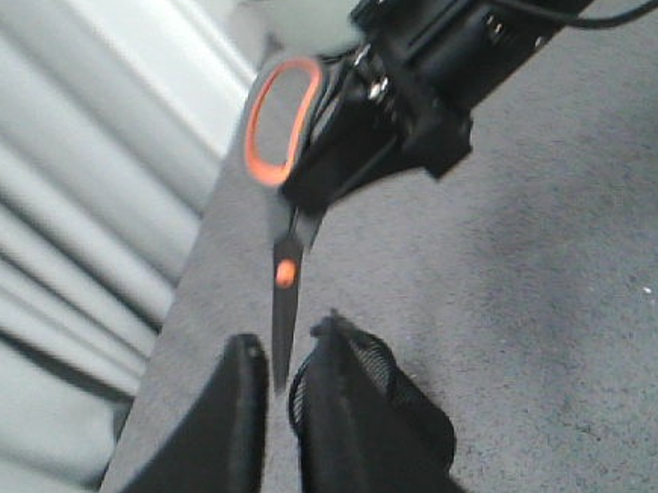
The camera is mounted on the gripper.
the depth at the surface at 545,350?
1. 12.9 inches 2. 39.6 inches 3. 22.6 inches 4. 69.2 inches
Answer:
3. 22.6 inches
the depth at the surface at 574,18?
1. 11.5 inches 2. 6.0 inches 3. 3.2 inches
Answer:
1. 11.5 inches
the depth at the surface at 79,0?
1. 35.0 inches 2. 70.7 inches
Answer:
1. 35.0 inches
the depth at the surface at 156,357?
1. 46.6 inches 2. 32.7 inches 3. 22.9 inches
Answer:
2. 32.7 inches
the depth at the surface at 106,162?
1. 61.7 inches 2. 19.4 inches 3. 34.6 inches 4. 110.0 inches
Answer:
3. 34.6 inches
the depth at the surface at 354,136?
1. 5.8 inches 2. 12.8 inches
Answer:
2. 12.8 inches
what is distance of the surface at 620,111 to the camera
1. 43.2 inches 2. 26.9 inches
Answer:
2. 26.9 inches
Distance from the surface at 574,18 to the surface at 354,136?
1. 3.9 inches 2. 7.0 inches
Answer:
1. 3.9 inches
